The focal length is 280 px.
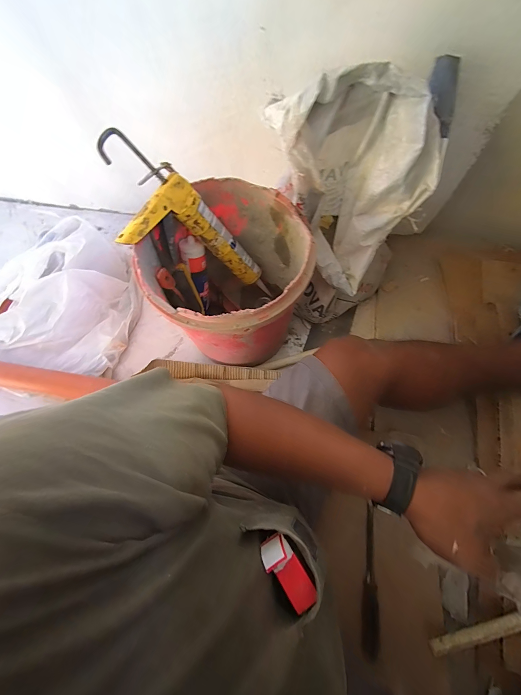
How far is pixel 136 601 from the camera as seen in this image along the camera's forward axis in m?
0.130

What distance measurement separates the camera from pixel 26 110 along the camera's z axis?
2.601ft

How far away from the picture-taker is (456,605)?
1.599 ft

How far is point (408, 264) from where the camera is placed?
0.748 meters

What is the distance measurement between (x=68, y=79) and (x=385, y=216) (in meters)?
0.835

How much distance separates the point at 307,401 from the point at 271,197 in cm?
35.5

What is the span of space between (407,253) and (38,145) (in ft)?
3.783

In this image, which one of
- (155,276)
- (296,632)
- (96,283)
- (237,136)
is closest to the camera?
(296,632)

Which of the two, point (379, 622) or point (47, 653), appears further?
point (379, 622)

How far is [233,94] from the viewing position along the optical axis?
1.721 feet

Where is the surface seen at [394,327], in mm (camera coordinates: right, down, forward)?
(332, -49, 702)

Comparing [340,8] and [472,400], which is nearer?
[340,8]

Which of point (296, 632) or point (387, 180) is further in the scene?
point (387, 180)

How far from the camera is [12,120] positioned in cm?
78.9

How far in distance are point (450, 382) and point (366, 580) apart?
39.0cm

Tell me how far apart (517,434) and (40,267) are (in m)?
1.120

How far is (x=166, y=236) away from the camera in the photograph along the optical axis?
478 millimetres

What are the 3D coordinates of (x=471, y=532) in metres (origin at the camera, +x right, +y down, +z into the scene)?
(0.180, 0.158, 0.242)

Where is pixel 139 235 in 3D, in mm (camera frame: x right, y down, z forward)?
(-188, -173, 440)

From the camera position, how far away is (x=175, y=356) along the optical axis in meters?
0.713

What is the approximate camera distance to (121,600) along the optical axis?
12.7 centimetres

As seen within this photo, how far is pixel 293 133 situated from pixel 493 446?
2.208ft

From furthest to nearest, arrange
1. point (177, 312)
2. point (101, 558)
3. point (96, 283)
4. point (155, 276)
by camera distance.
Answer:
point (96, 283)
point (155, 276)
point (177, 312)
point (101, 558)
